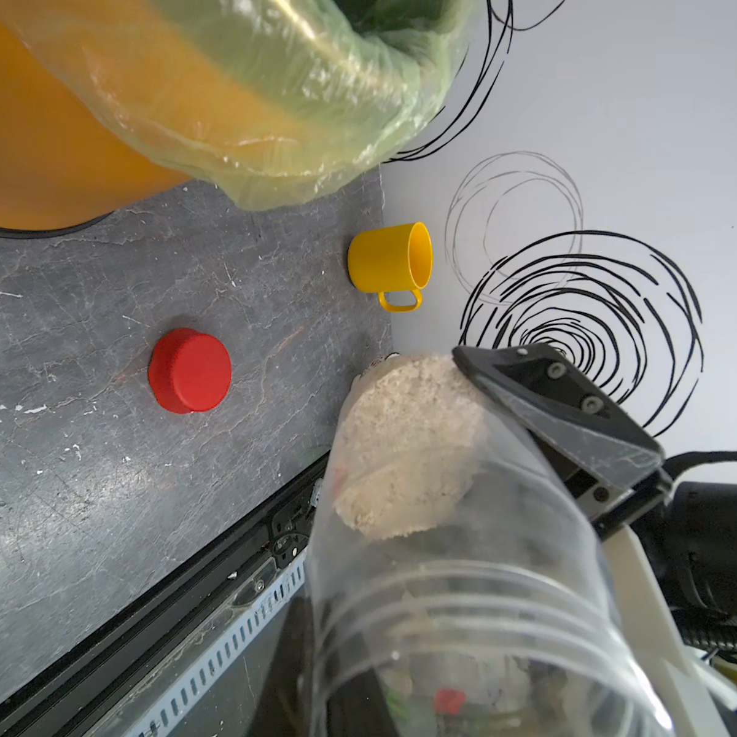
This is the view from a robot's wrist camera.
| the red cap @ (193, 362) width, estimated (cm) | 7 |
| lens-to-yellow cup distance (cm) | 53 |
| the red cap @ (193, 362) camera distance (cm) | 35 |
